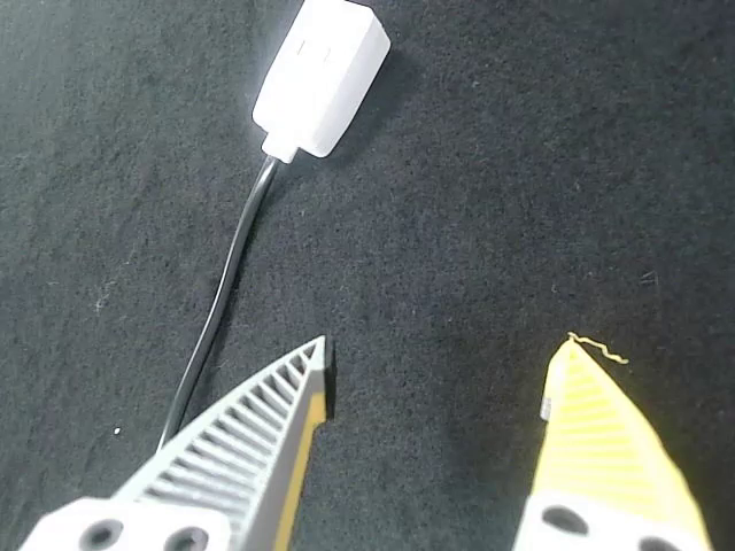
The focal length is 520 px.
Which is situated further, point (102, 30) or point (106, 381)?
point (102, 30)

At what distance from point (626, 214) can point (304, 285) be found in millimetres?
103

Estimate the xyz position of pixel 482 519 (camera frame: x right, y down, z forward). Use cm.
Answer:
(3.5, 6.8, 14.3)

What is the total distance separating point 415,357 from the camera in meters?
0.16

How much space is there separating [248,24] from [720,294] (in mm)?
202

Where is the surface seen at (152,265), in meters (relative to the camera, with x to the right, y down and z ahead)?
(-0.082, -0.001, 0.211)

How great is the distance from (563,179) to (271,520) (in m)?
0.13

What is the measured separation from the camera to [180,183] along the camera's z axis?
217mm

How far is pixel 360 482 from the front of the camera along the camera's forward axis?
0.16 metres

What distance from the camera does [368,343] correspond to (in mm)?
168

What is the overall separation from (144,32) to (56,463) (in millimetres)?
195

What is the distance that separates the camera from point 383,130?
0.19 metres

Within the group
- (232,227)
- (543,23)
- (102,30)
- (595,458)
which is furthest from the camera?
(102,30)

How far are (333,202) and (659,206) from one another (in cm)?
10.2

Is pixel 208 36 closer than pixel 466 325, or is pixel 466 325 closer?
pixel 466 325

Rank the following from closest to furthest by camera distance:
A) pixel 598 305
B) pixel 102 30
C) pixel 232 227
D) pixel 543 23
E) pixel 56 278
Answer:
1. pixel 598 305
2. pixel 543 23
3. pixel 232 227
4. pixel 56 278
5. pixel 102 30

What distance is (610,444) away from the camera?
0.305ft

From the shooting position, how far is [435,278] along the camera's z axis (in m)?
0.17

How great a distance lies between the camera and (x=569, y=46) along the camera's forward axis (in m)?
0.17

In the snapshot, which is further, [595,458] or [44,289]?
[44,289]

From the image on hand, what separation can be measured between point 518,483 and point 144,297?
0.15 metres

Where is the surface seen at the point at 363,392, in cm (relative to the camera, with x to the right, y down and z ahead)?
(0.3, 3.9, 16.5)

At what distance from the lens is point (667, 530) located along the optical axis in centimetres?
7.1
